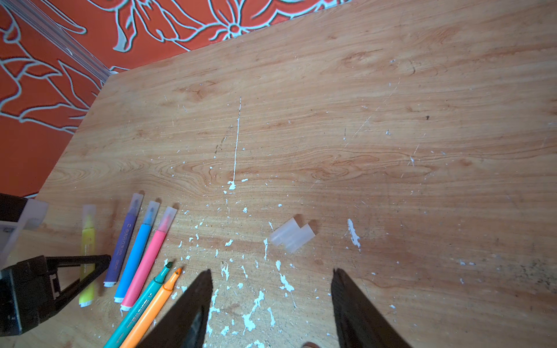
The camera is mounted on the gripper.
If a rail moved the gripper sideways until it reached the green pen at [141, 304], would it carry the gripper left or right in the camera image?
left
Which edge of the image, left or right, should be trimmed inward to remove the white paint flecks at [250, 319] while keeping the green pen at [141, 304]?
right
